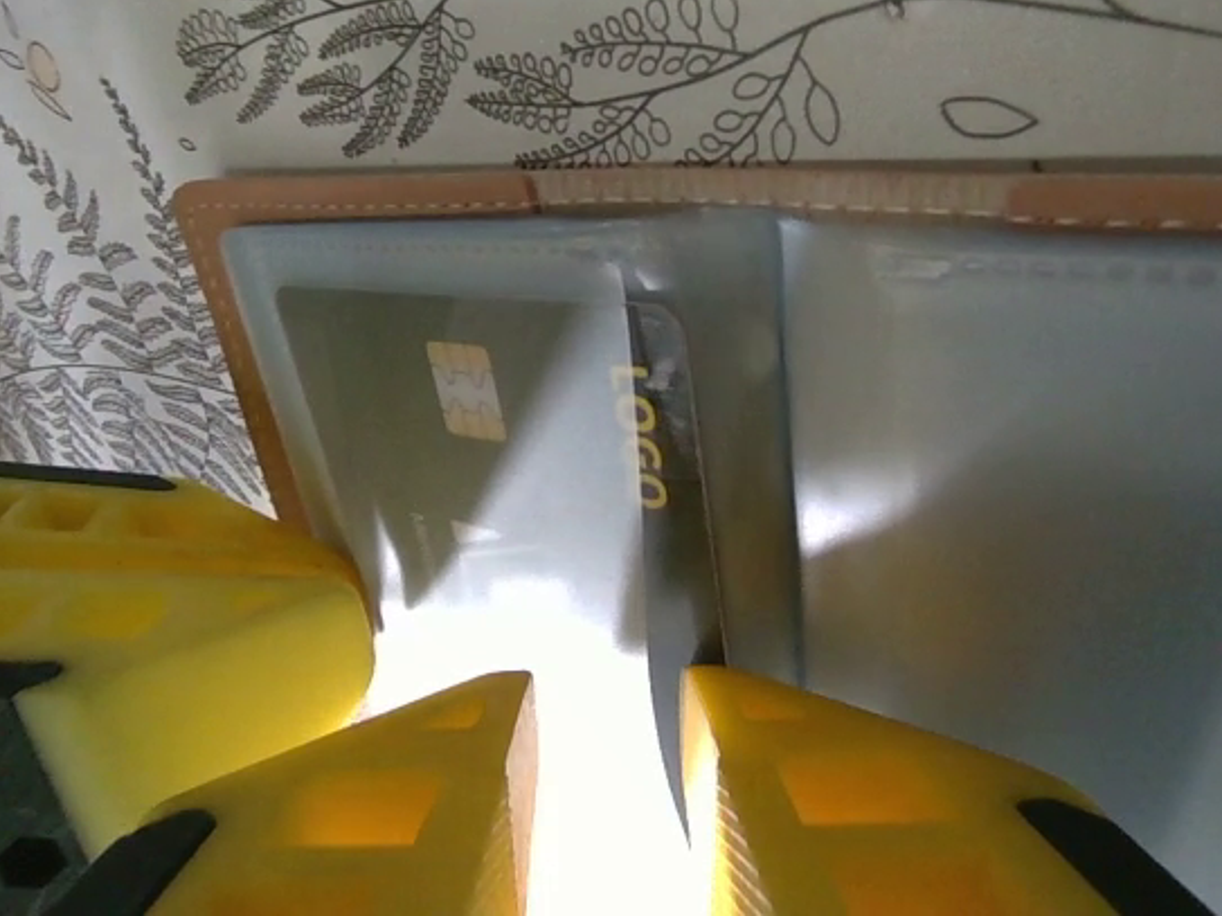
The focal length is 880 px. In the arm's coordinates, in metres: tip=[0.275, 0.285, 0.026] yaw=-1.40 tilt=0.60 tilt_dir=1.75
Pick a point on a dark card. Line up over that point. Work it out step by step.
Dark card: pixel (656, 455)
Where the gripper would land: (652, 662)
Gap right in the picture ≈ 0.000 m
Gap up in the picture ≈ 0.027 m
Picture right, in the arm's axes = (cos(yaw), sin(yaw)) = (cos(-1.40), sin(-1.40)) = (0.170, -0.985)
Picture up, in the arm's axes = (-sin(yaw), cos(yaw)) = (0.985, 0.170)
Move = gap right × picture right + gap up × picture up = 0.000 × (0.170, -0.985) + 0.027 × (0.985, 0.170) = (0.027, 0.005) m
New position = tip + move = (0.275, 0.285) + (0.027, 0.005) = (0.302, 0.290) m
Length of the move = √(0.027² + 0.005²) = 0.027 m
Lined up already (within 0.02 m)? 0.027 ≥ 0.02, so no
